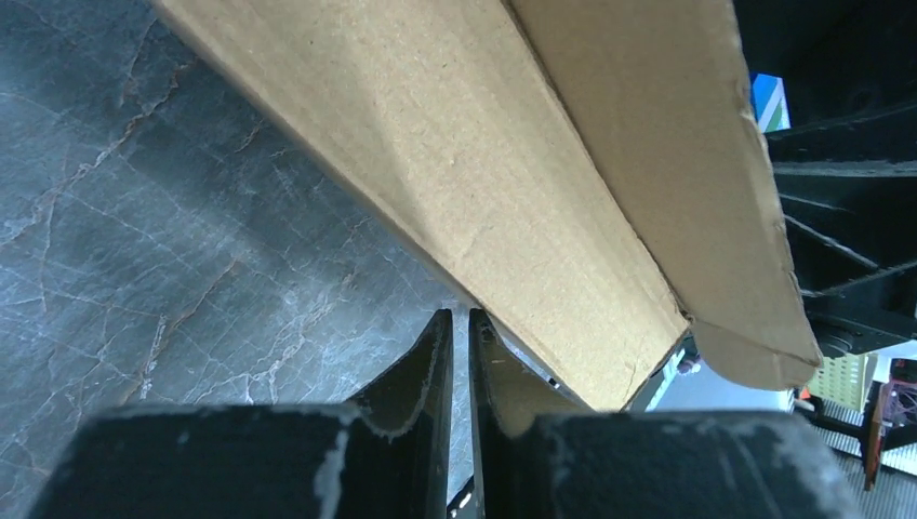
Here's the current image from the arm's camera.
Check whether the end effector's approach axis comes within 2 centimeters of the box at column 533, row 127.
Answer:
no
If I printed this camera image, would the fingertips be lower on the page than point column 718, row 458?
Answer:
no
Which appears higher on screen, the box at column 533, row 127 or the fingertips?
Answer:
the box at column 533, row 127
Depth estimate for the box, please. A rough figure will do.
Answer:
13 centimeters
